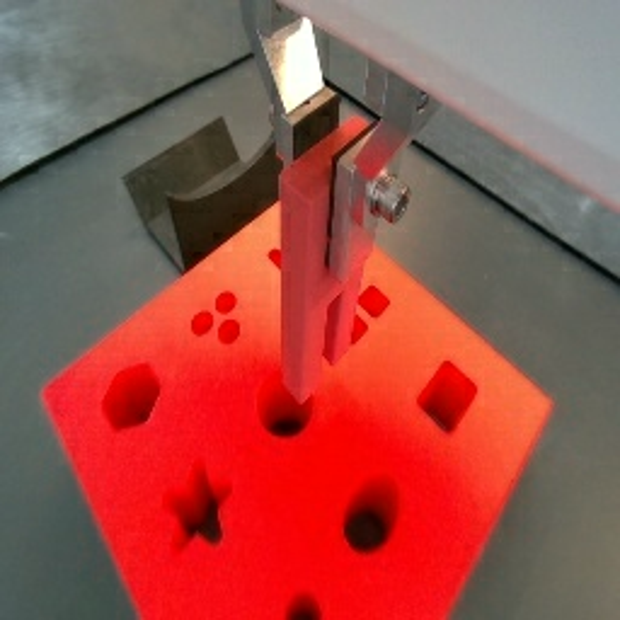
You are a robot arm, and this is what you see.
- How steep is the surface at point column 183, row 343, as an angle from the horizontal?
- 0 degrees.
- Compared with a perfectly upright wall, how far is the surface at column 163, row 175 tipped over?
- 34 degrees.
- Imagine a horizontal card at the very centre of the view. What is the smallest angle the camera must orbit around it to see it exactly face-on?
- 40 degrees.
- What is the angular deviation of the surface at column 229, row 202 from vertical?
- 1 degree.
